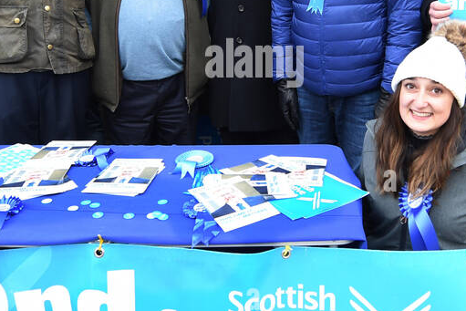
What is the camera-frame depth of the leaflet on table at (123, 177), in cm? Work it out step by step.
Edges: (83, 192), (163, 161)
Physical span across the line of sight ≈ 32.3 cm
Apparent span = sqrt((163 - 83)^2 + (192 - 161)^2) = 86 px
Focal length ≈ 640 px
Distance from the camera = focal length * physical span / apparent span = 640 * 32.3 / 86 = 240.4 cm
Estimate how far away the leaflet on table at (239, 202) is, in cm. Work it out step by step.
Edges: (209, 174), (253, 224)
Physical span across the line of sight ≈ 21.8 cm
Apparent span = sqrt((253 - 209)^2 + (224 - 174)^2) = 67 px
Distance from the camera = focal length * physical span / apparent span = 640 * 21.8 / 67 = 208.2 cm
